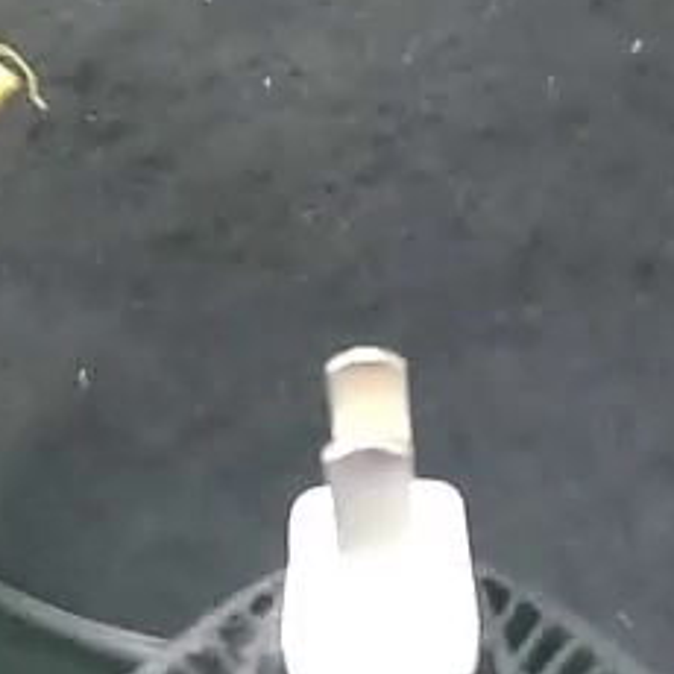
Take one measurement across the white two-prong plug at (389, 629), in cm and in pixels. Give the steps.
Real size ≈ 1.7 cm
Endpoints: (281, 644), (478, 617)
Apparent size = √((478 - 281)² + (644 - 617)²) = 199 px
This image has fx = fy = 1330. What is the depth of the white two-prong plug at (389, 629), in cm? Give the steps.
Depth = focal length × real size / apparent size = 1330 × 1.7 / 199 = 11.4 cm
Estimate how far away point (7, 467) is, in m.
0.21
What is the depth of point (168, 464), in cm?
21.5
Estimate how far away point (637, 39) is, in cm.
24.0
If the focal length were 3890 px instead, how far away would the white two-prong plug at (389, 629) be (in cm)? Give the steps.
Depth = focal length × real size / apparent size = 3890 × 1.7 / 199 = 33.2 cm
